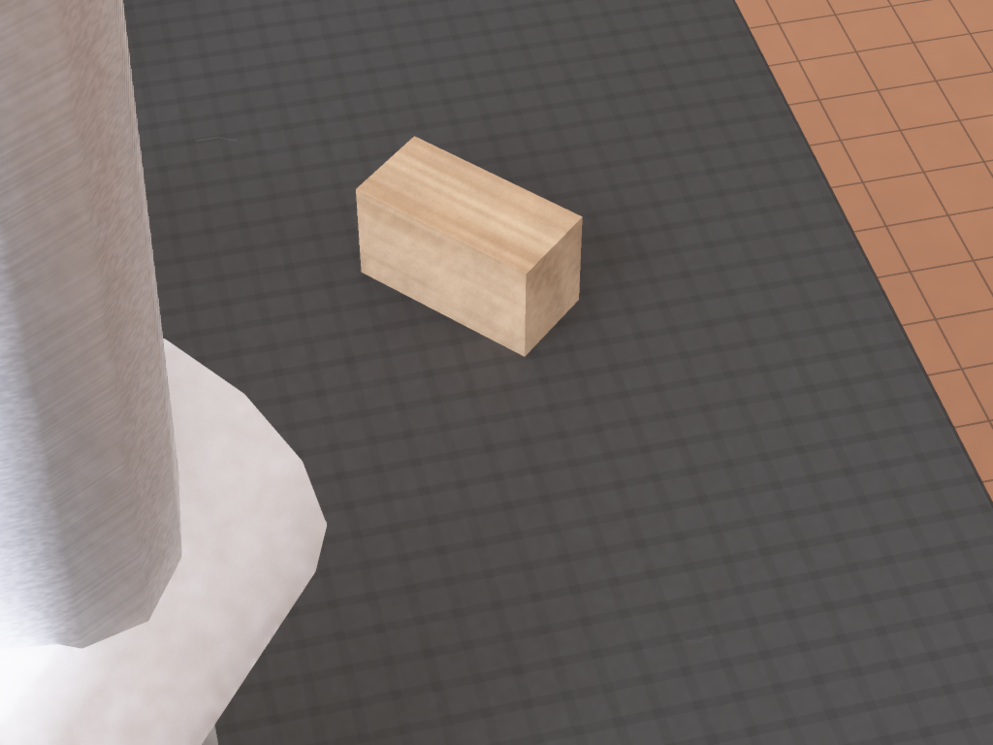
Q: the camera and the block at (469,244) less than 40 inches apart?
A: Yes
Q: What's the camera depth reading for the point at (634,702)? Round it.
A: Around 21 inches
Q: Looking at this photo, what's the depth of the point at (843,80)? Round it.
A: Around 78 inches
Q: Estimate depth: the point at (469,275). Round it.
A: Around 24 inches
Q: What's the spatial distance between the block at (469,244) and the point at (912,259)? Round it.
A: Around 50 inches
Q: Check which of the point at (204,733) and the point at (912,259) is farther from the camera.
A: The point at (912,259)
